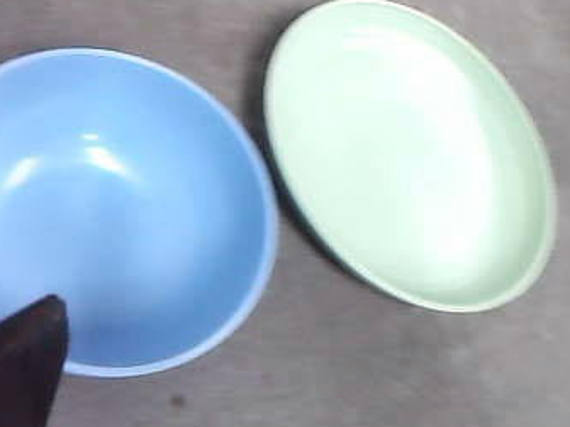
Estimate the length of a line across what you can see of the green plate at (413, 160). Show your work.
Physical span ≈ 20.0 cm
Opposite edges: (312, 10), (506, 300)
Apparent span = √((506 − 312)² + (300 − 10)²) = 349 px
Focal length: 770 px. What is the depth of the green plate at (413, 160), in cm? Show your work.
Distance from the camera = focal length × physical span / apparent span = 770 × 20.0 / 349 = 44.1 cm
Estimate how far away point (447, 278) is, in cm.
43.4
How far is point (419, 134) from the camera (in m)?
0.476
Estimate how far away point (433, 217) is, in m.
0.451
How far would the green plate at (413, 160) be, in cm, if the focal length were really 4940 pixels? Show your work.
Distance from the camera = focal length × physical span / apparent span = 4940 × 20.0 / 349 = 283.1 cm
